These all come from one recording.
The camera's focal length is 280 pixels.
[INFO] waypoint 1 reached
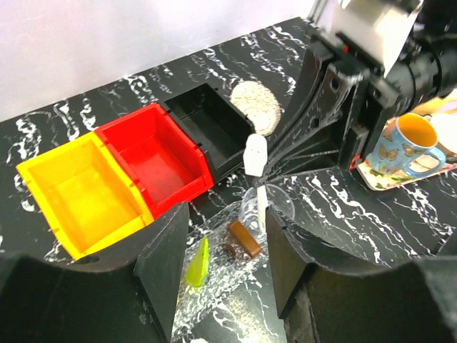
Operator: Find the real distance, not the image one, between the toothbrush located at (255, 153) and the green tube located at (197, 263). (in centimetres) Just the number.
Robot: 16.8
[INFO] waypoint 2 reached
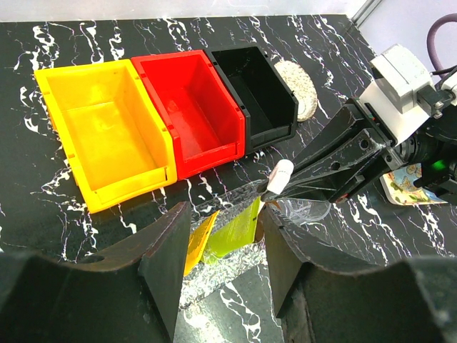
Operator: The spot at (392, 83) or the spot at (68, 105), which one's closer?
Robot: spot at (392, 83)
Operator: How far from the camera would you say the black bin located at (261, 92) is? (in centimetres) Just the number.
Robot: 53.7
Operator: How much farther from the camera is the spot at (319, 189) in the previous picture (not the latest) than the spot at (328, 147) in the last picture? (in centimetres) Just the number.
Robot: 29.9
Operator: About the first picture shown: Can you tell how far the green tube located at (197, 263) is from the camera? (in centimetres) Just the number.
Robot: 31.9
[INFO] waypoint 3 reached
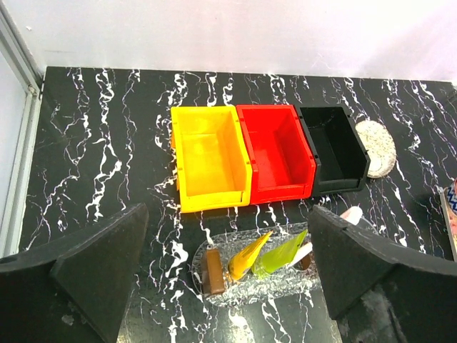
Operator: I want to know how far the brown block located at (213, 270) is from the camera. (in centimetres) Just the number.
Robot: 37.8
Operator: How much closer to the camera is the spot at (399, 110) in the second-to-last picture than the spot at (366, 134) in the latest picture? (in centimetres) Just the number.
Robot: 43.7
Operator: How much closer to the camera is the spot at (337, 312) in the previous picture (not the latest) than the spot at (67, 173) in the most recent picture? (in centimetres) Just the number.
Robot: 42.3
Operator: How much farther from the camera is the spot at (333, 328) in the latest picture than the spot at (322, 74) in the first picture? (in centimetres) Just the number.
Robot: 25.6
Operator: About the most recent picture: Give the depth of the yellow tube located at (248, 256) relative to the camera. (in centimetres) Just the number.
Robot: 32.4
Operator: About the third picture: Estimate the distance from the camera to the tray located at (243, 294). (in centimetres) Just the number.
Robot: 44.5
